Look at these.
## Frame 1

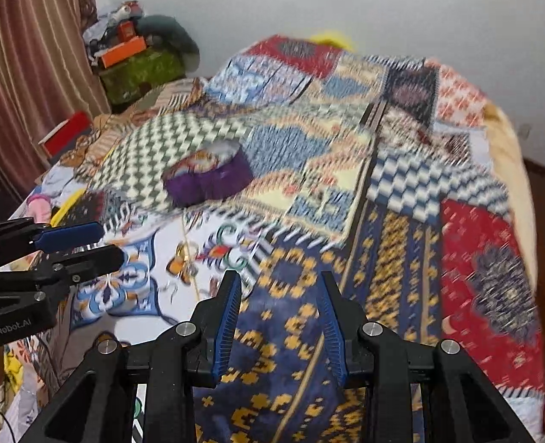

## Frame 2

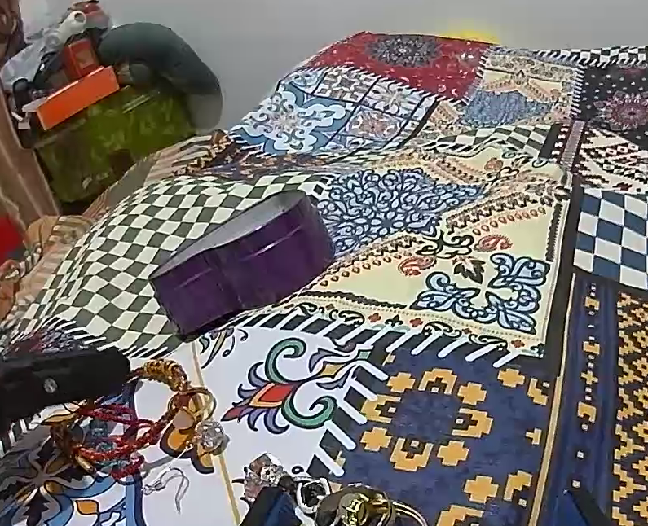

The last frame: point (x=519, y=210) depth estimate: 246 mm
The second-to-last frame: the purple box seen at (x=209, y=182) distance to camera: 243 mm
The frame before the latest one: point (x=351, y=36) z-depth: 1085 mm
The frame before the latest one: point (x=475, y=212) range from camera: 236 mm
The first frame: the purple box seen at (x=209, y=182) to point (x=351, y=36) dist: 1337 mm
